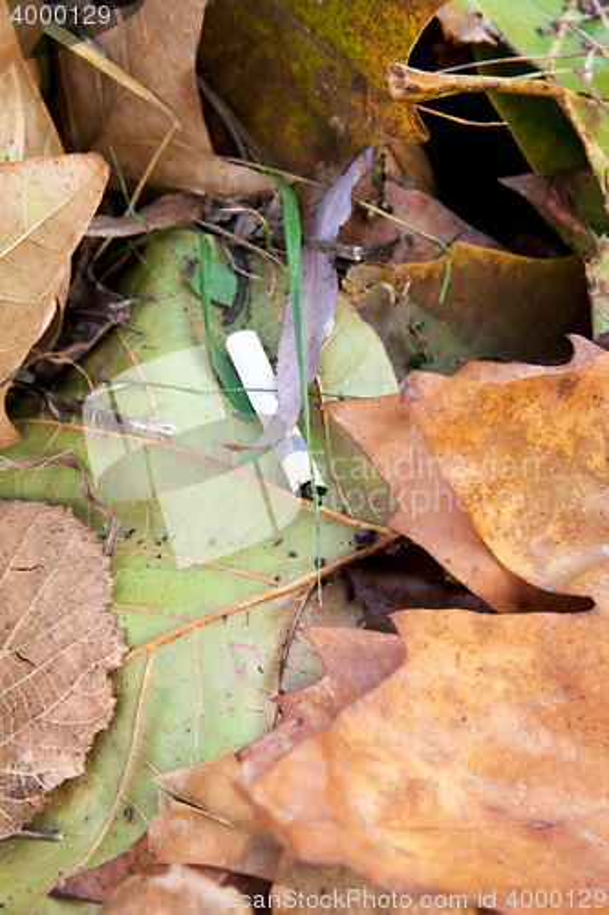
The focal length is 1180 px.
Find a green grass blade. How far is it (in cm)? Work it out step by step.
Pixel: (300, 337)
Edges: (278, 176), (319, 586)
Apparent span = √((319 − 278)² + (586 − 176)²) = 412 px
True span ≈ 9.7 cm
Depth = focal length × true span ÷ apparent span = 1180 × 9.7 ÷ 412 = 27.8 cm
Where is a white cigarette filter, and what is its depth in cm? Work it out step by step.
Pixel: (267, 409)
Edges: (236, 332), (309, 496)
Apparent span = √((309 − 236)² + (496 − 332)²) = 180 px
True span ≈ 4.2 cm
Depth = focal length × true span ÷ apparent span = 1180 × 4.2 ÷ 180 = 27.5 cm
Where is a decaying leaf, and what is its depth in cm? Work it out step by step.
Pixel: (313, 302)
Edges: (273, 441), (368, 149)
Apparent span = √((368 − 273)² + (441 − 149)²) = 307 px
True span ≈ 7.4 cm
Depth = focal length × true span ÷ apparent span = 1180 × 7.4 ÷ 307 = 28.4 cm
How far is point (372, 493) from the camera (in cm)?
26.9
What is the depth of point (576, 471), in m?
0.25
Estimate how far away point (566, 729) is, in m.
0.23
